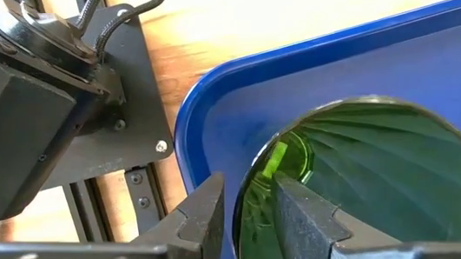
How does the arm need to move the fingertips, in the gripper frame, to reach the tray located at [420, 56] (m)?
right by 0.166, then up by 0.038, then forward by 0.165

